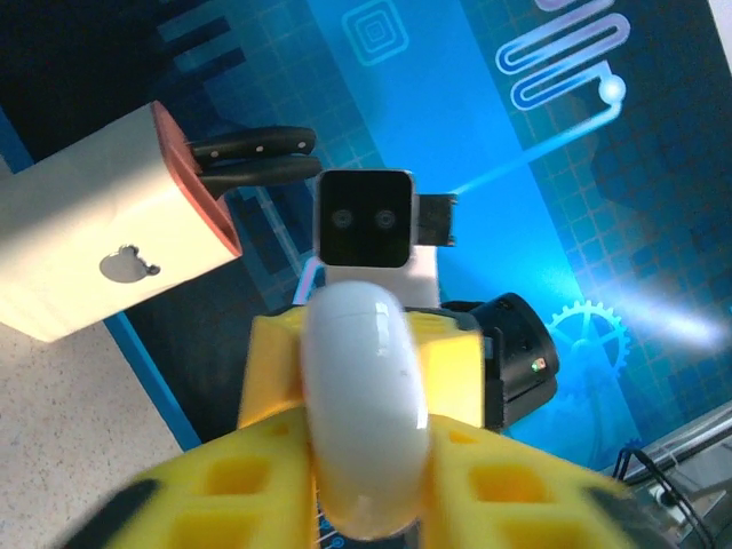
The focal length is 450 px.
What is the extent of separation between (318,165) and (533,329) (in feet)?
0.988

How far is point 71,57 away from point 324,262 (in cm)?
58.6

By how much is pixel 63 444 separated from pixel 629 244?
75.8 cm

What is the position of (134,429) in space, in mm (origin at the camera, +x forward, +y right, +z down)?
(488, -256, 172)

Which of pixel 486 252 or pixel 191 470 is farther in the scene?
pixel 486 252

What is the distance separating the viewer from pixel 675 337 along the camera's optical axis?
0.712 m

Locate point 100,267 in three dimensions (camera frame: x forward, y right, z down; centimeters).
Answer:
(37.5, -22.6, -0.6)

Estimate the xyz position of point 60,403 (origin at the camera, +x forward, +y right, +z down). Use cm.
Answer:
(40.0, -27.8, 11.8)

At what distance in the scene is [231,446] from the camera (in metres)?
0.072

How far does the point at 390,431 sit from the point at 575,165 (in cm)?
68.7

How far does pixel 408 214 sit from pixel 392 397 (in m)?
0.127

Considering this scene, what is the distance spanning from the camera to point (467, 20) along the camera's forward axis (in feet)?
2.008

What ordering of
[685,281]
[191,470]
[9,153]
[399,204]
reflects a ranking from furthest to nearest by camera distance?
[685,281] → [9,153] → [399,204] → [191,470]

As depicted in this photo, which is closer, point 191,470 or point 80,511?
point 191,470

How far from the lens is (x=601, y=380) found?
2.316ft

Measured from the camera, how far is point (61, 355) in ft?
1.419

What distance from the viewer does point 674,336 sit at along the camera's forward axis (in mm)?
712

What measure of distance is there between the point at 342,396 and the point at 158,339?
2.033ft

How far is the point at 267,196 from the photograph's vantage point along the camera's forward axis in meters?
0.610

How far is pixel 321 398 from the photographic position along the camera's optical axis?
0.239 feet

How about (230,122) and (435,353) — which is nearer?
(435,353)

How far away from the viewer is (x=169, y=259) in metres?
0.398

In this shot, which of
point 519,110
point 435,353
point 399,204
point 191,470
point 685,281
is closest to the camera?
point 191,470
